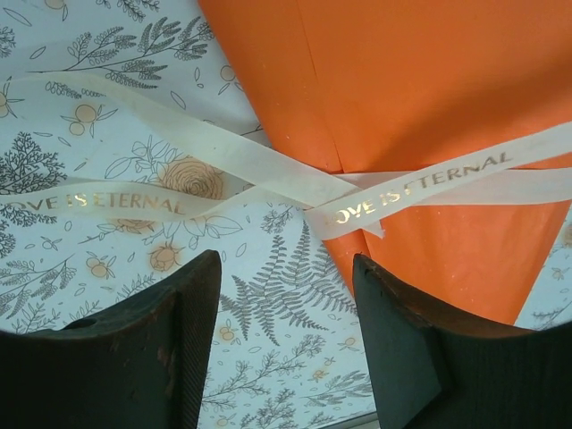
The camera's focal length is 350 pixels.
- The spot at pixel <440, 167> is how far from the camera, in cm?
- 20.7 cm
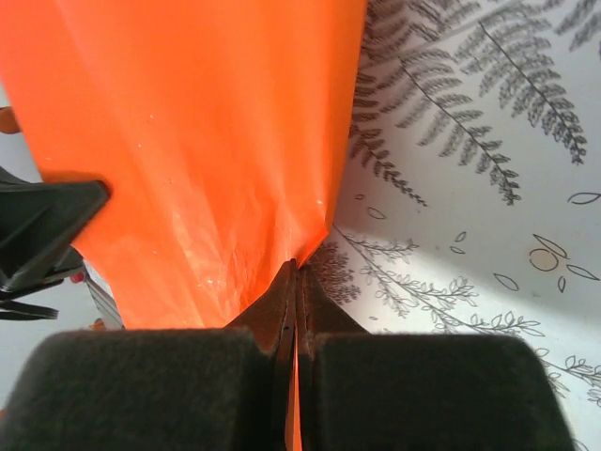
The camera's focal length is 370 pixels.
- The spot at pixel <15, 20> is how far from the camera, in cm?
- 19.5 cm
